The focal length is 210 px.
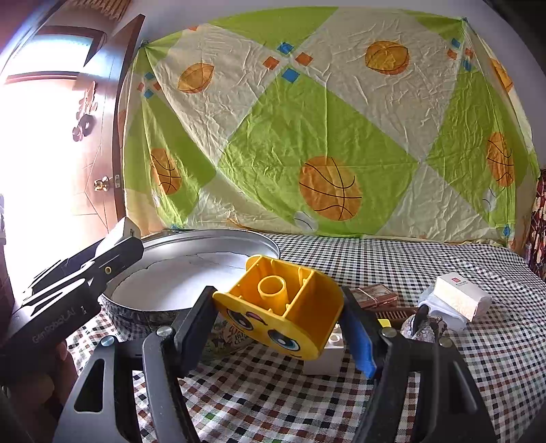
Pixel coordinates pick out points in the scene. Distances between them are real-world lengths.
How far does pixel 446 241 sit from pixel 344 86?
0.49 m

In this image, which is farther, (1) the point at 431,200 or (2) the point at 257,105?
(2) the point at 257,105

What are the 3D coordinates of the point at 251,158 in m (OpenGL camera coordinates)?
(-0.062, 0.199, -0.521)

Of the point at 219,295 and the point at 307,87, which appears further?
the point at 307,87

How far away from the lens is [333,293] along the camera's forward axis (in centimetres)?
9.3

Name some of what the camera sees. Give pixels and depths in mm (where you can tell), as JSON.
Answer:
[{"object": "checked tablecloth", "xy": [489, 363]}, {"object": "yellow toy block", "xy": [287, 306]}, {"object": "hanging sheet", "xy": [307, 136], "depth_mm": 467}]

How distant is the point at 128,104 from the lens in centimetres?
55.1

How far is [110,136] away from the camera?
59.7 centimetres

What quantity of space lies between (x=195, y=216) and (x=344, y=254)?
17.90 inches

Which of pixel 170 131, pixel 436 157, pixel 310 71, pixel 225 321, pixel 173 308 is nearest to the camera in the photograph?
pixel 225 321

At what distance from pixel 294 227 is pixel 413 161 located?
365mm

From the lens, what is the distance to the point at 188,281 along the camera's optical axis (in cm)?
32.0

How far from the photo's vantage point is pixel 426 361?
2.10 inches

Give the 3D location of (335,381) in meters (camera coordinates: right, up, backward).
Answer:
(0.052, -0.127, -0.143)

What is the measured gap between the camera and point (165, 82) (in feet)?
1.67

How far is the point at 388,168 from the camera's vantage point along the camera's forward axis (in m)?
0.43

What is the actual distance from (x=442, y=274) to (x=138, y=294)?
533 millimetres

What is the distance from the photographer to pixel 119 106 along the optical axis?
1.824ft
